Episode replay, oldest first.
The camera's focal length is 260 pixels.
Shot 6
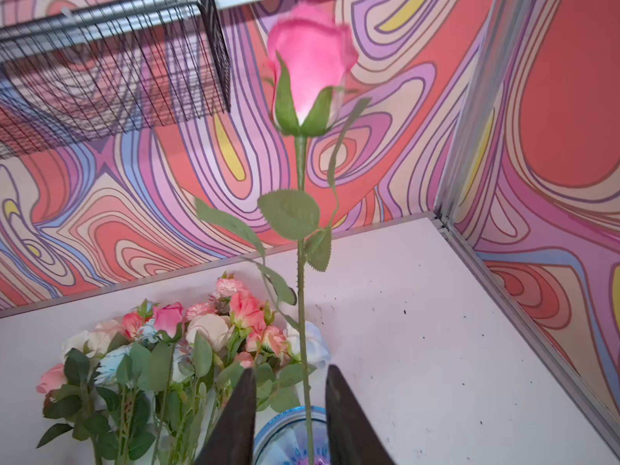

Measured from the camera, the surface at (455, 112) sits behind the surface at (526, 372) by 0.11m.
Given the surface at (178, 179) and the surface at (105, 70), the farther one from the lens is the surface at (178, 179).
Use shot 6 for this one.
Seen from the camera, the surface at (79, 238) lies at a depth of 0.52m.
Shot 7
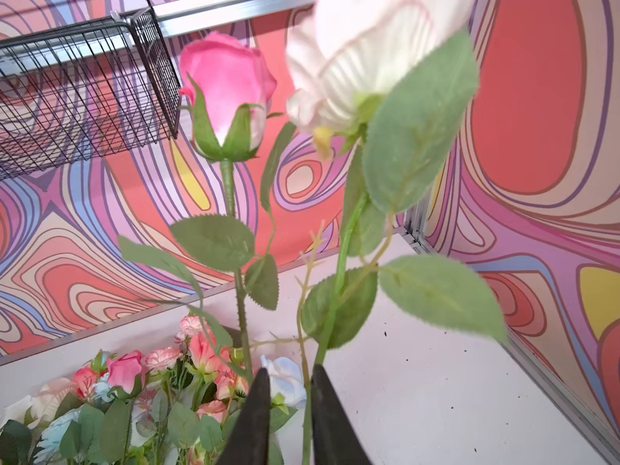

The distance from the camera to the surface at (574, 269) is 0.37m.
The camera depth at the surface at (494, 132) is 0.42m.
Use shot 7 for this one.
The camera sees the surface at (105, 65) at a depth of 0.33m.
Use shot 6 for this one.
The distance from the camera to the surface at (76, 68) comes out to 0.35m.
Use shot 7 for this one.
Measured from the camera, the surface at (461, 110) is 0.08m away.
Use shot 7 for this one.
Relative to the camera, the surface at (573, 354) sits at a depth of 0.41m.
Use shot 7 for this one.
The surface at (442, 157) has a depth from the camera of 0.09m.
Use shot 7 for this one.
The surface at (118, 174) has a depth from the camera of 0.41m.
